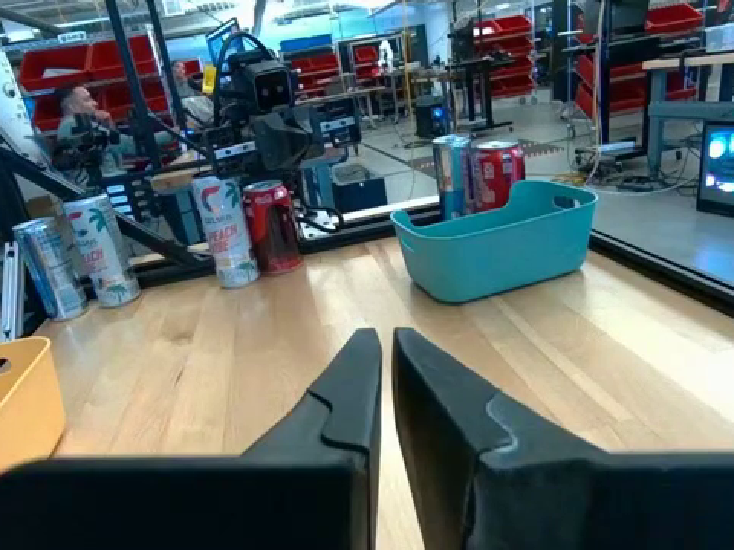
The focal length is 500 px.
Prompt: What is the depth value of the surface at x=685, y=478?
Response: 36 millimeters

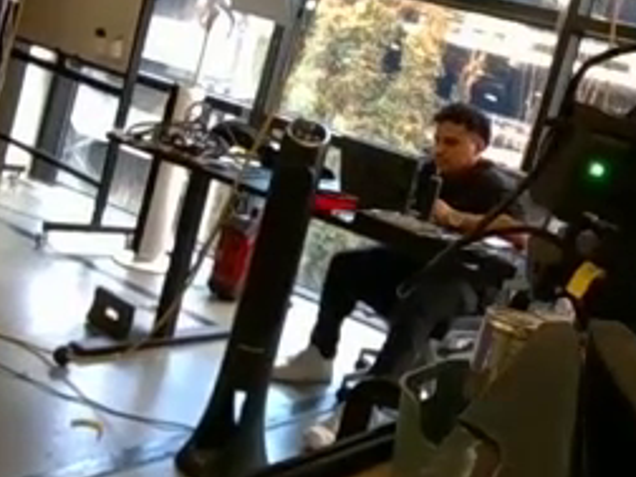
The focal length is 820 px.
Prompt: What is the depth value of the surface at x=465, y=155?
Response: 2648 millimeters

